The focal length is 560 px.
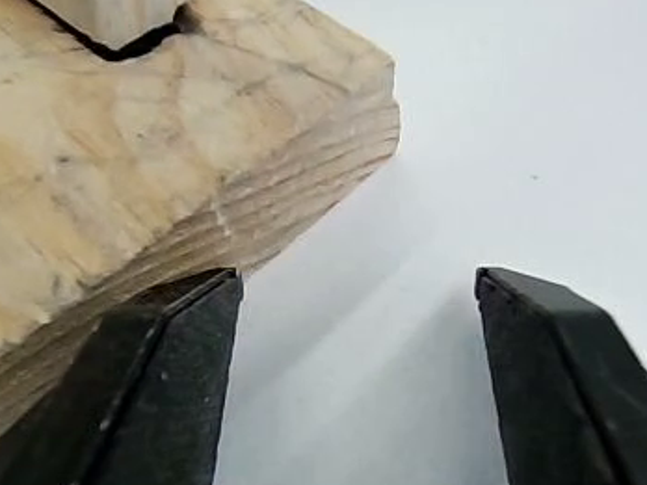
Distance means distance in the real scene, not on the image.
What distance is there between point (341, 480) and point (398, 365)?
0.02 metres

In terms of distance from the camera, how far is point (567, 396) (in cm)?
6.1

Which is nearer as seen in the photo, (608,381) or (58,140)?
(608,381)

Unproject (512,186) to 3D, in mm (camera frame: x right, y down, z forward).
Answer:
(43, -13, 125)

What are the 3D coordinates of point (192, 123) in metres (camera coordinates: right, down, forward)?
(-0.024, -0.022, 0.106)

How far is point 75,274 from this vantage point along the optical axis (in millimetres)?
89

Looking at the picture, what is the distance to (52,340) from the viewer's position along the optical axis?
0.291 feet

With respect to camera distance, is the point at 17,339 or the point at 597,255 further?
the point at 597,255

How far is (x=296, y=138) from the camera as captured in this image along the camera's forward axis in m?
0.10

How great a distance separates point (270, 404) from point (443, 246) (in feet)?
0.16

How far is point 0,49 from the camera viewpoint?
4.61 inches

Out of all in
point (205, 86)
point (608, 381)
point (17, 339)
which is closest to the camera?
point (608, 381)

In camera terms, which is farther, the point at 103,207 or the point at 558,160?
the point at 558,160

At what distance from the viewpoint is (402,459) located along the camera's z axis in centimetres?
10.0

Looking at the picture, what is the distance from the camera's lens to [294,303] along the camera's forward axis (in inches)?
4.54

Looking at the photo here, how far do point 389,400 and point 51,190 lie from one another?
69 mm

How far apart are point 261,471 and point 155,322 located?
0.140 ft

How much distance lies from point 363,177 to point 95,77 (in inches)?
2.25

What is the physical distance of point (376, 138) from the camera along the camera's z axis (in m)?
0.12

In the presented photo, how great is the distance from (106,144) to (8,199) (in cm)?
1.8

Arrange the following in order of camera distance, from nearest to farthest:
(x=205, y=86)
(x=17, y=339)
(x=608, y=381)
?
(x=608, y=381) < (x=17, y=339) < (x=205, y=86)

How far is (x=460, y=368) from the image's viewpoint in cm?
10.7

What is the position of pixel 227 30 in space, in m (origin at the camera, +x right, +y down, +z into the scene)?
(-0.019, -0.043, 0.118)
